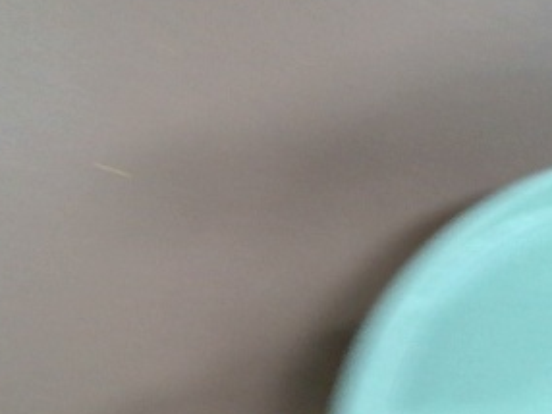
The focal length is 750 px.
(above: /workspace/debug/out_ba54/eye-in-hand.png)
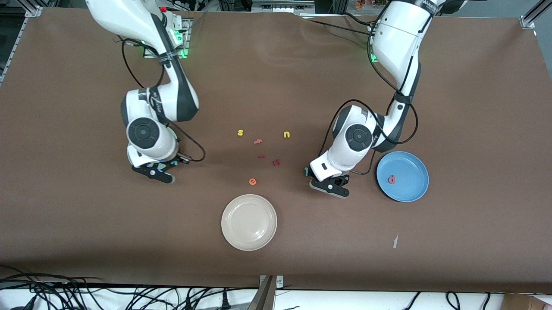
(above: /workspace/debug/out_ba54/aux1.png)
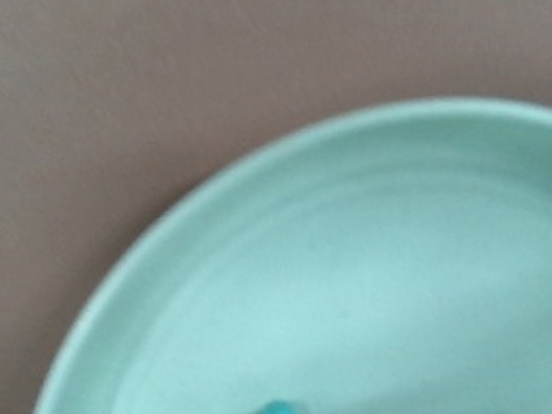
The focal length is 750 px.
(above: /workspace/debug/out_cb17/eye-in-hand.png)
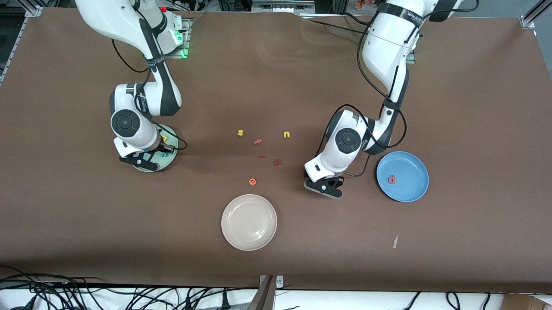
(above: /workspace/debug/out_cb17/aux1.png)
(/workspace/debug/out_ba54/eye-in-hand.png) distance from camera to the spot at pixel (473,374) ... 25 centimetres
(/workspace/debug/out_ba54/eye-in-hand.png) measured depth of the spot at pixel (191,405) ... 25 centimetres
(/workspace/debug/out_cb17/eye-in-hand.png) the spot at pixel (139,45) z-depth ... 18 centimetres
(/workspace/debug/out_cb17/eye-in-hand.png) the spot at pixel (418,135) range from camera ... 17 centimetres
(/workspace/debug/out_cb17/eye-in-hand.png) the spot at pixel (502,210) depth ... 19 centimetres
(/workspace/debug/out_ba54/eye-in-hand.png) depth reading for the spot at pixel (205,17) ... 24 centimetres
